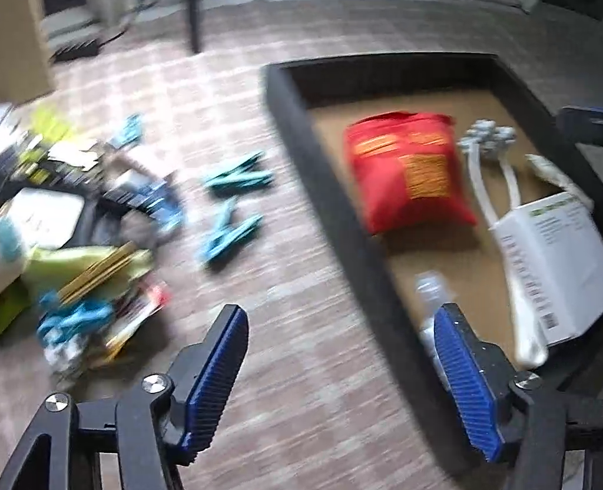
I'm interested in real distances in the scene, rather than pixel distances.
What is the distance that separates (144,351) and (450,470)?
0.226 m

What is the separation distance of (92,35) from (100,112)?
0.164 meters

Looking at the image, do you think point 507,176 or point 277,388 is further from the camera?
point 507,176

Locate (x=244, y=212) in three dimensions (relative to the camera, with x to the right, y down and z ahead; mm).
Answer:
(-45, -25, 281)

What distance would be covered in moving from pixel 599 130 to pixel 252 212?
0.243 m

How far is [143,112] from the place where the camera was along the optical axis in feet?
1.024

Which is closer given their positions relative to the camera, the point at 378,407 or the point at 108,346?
the point at 108,346

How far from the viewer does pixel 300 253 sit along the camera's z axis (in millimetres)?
273

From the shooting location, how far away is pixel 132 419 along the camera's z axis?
2.56 inches

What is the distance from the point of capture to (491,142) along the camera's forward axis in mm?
317

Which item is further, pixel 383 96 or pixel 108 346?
pixel 383 96

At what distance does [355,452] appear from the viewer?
21.3 cm

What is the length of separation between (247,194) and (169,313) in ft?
0.368

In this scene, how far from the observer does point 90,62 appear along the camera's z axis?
1.103ft

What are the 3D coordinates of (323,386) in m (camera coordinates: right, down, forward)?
(0.013, 0.095, 0.232)

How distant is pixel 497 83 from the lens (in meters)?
0.395

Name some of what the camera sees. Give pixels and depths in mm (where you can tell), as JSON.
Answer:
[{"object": "red pouch", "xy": [407, 174], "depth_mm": 260}, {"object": "clear plastic wrapper", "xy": [428, 286]}, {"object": "checked tabletop", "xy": [302, 450], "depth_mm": 210}, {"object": "black container", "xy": [348, 239], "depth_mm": 251}, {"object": "white box", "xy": [563, 262], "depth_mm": 243}, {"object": "white cord", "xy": [519, 304]}]

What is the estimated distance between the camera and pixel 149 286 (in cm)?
23.4
